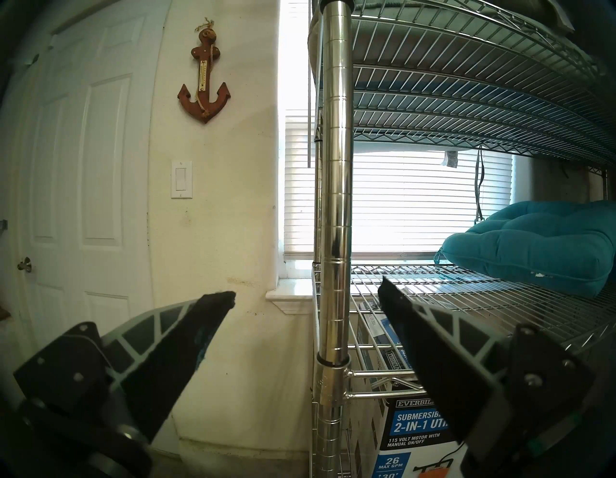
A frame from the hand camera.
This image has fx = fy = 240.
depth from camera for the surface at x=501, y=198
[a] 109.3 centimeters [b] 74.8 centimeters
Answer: [b] 74.8 centimeters
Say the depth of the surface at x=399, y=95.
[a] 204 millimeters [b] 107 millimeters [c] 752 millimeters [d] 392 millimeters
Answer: [d] 392 millimeters
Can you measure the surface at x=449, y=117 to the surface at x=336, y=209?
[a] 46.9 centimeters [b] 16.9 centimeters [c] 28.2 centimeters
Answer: [a] 46.9 centimeters
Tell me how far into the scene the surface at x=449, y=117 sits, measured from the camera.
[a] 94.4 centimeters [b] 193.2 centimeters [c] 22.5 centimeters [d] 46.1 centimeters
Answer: [d] 46.1 centimeters
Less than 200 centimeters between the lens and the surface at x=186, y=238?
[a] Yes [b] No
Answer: [a] Yes
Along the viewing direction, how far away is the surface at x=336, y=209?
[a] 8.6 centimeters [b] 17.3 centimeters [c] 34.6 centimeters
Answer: [b] 17.3 centimeters
